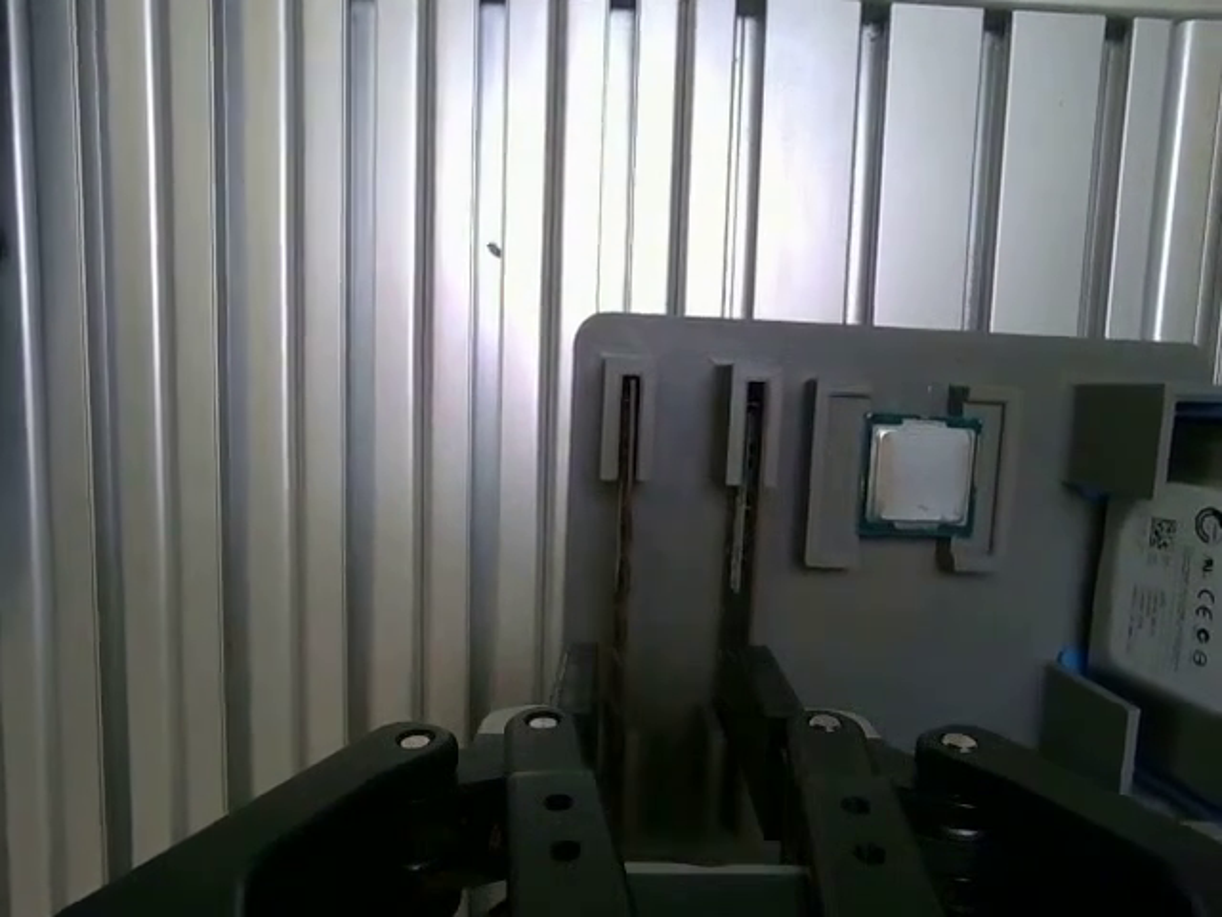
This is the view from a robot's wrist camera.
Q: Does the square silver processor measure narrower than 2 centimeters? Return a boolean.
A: false
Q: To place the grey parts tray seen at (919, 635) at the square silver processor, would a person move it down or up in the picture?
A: up
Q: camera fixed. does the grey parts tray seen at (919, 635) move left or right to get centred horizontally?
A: left
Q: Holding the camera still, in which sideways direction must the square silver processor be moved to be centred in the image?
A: left
